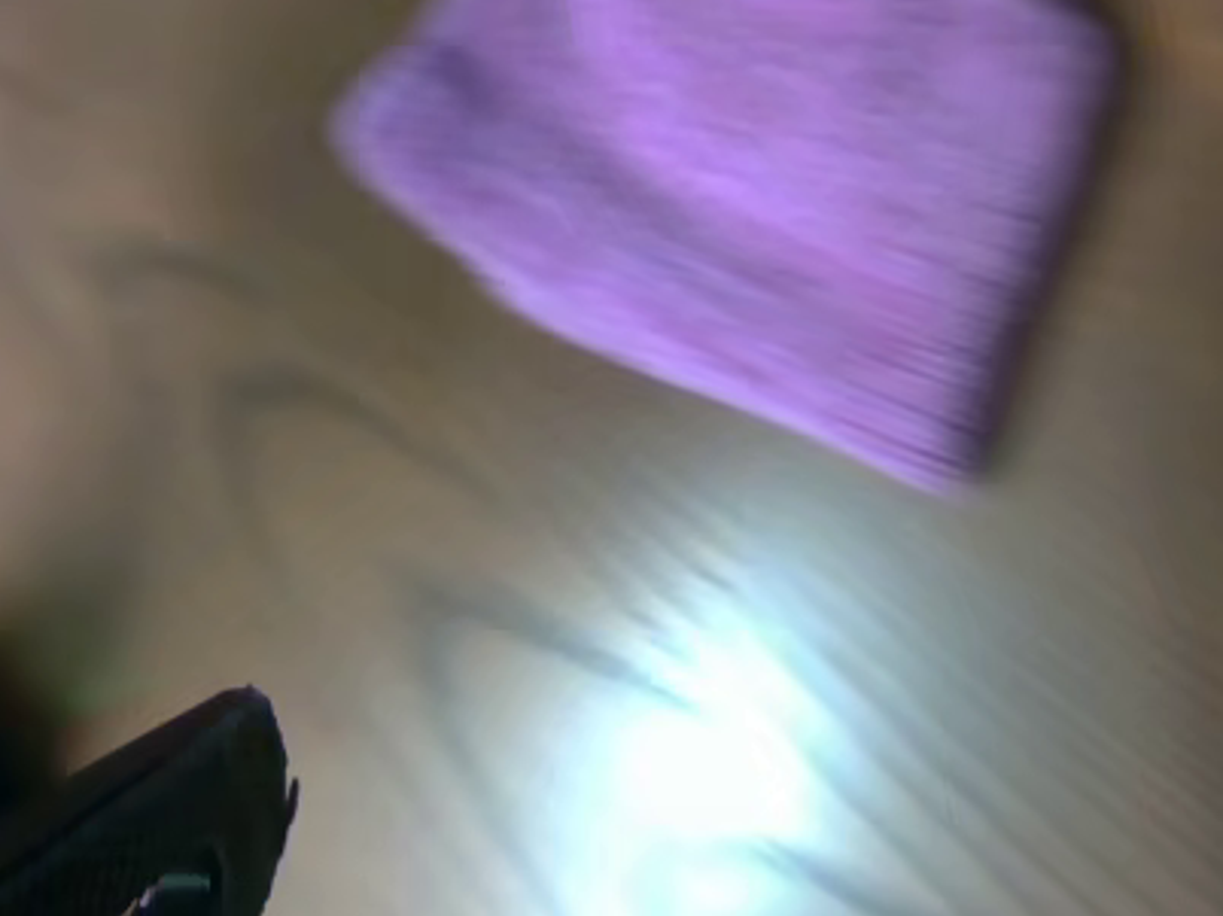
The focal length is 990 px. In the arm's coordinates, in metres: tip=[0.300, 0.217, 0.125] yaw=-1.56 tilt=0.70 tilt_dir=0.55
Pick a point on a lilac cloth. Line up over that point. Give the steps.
Lilac cloth: at (725, 114)
Going straight down, the gripper lands at: (985, 642)
Offset right in the image ≈ -0.044 m
Offset up in the image ≈ 0.112 m
Image right, in the arm's axes = (cos(yaw), sin(yaw)) = (cos(-1.56), sin(-1.56)) = (0.011, -1.000)
Image up, in the arm's axes = (-sin(yaw), cos(yaw)) = (1.000, 0.011)
Move = offset right × image right + offset up × image up = -0.044 × (0.011, -1.000) + 0.112 × (1.000, 0.011) = (0.112, 0.045) m
New position = tip + move = (0.300, 0.217) + (0.112, 0.045) = (0.412, 0.262) m
Length of the move = √(0.112² + 0.045²) = 0.121 m
Already lined up (within 0.02 m)? 0.121 ≥ 0.02, so no
